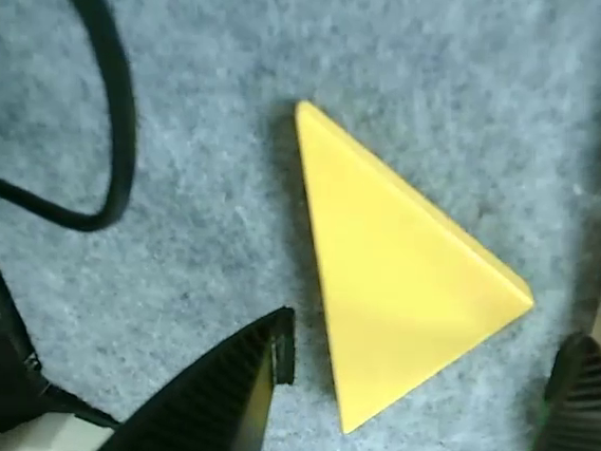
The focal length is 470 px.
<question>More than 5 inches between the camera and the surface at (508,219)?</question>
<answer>no</answer>
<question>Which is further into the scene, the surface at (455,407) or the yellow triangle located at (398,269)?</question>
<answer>the surface at (455,407)</answer>
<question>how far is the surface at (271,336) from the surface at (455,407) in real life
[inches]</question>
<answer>2.6 inches</answer>
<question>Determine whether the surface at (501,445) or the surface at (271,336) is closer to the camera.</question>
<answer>the surface at (271,336)</answer>
